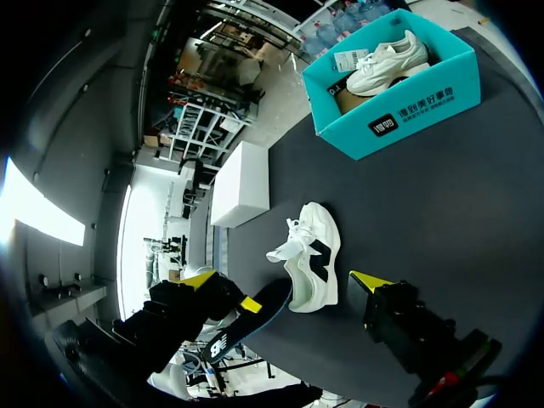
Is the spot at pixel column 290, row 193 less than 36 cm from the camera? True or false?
False.

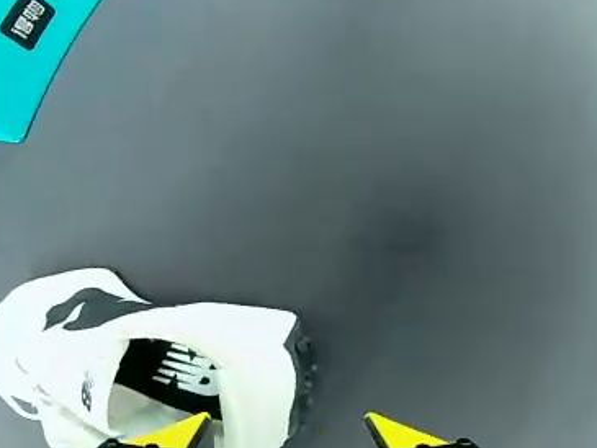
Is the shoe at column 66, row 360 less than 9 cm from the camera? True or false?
False.

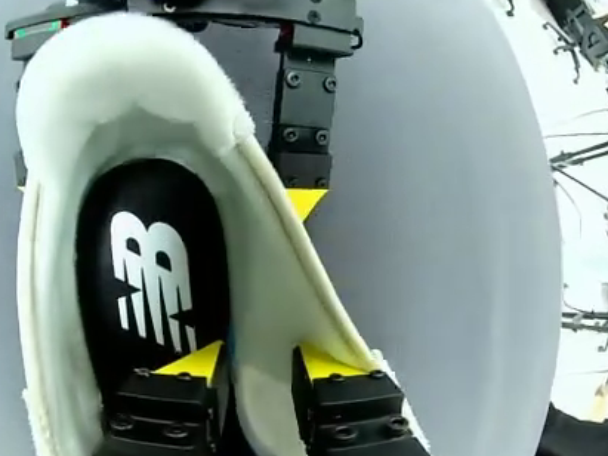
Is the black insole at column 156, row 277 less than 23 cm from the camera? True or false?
True.

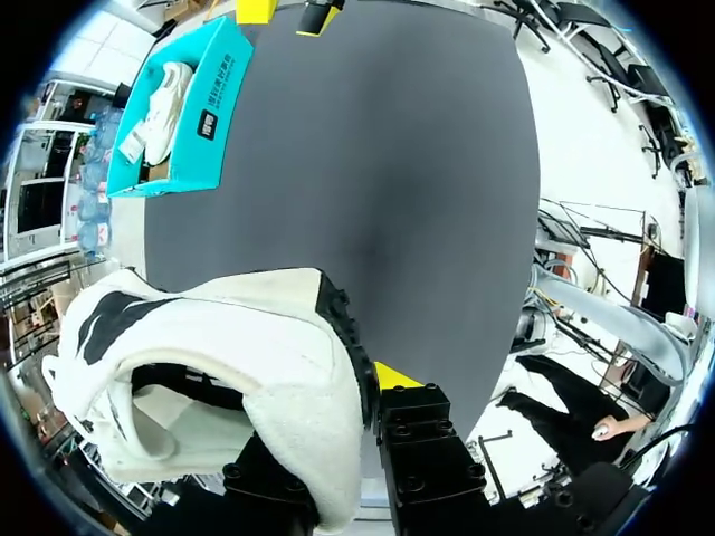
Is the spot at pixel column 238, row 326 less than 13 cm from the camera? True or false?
True.

